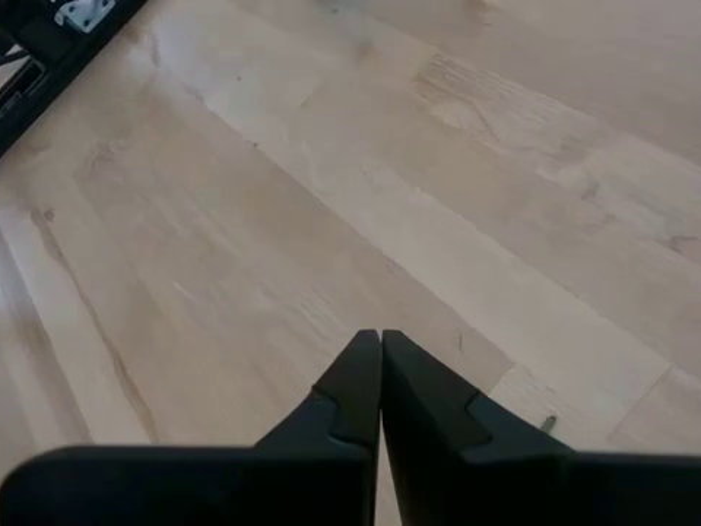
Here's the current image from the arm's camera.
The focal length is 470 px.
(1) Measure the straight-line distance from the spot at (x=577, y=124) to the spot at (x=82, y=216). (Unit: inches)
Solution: 16.3 inches
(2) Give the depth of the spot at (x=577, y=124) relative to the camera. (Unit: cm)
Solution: The camera is 28.3 centimetres from the spot at (x=577, y=124).
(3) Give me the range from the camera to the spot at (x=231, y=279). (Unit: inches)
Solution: I'd estimate 13.2 inches.
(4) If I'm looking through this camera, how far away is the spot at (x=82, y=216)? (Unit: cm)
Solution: 43.2 centimetres from the camera.
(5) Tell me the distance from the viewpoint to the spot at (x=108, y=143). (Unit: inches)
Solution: Estimated at 18.1 inches.
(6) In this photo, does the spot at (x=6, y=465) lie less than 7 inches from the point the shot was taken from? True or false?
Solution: False.
